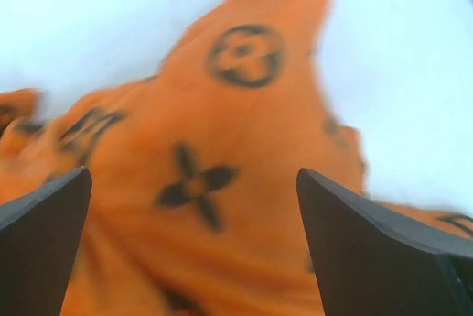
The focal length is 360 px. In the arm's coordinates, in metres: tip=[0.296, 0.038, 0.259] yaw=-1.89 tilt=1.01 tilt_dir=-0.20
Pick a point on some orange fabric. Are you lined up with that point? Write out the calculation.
Orange fabric: at (191, 262)
Going straight down, the gripper lands at: (219, 178)
Offset right in the picture ~ -0.018 m
Offset up in the picture ~ -0.052 m
Picture right, in the arm's axes = (cos(yaw), sin(yaw)) = (cos(-1.89), sin(-1.89)) = (-0.314, -0.949)
Picture up, in the arm's axes = (-sin(yaw), cos(yaw)) = (0.949, -0.314)
Move = offset right * picture right + offset up * picture up = -0.018 * (-0.314, -0.949) + (-0.052) * (0.949, -0.314) = (-0.044, 0.033) m
Goal = tip + move = (0.296, 0.038) + (-0.044, 0.033) = (0.252, 0.071) m
Length of the move = sqrt((-0.044)**2 + 0.033**2) = 0.055 m
Lined up (within 0.02 m)? 0.055 >= 0.02, so no
